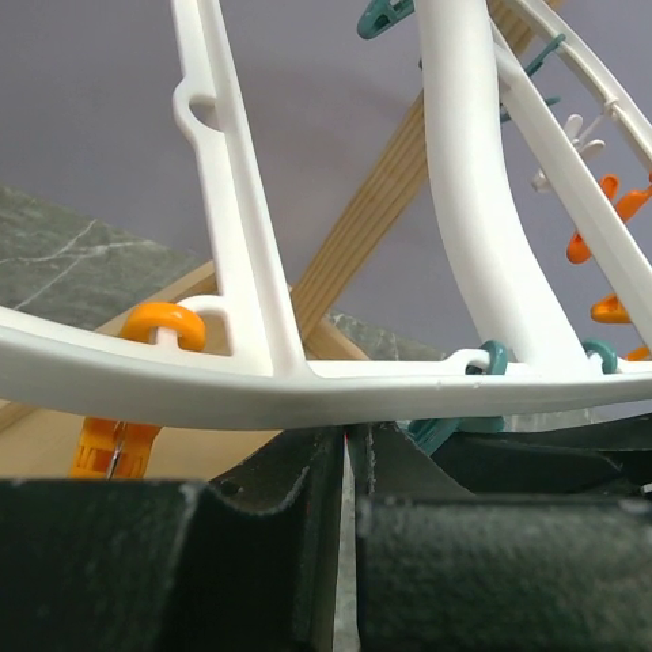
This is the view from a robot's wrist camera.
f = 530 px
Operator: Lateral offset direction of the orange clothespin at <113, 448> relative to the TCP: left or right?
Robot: left
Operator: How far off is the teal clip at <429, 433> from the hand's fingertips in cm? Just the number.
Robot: 2.4
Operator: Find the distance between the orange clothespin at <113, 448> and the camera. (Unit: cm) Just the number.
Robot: 9.6
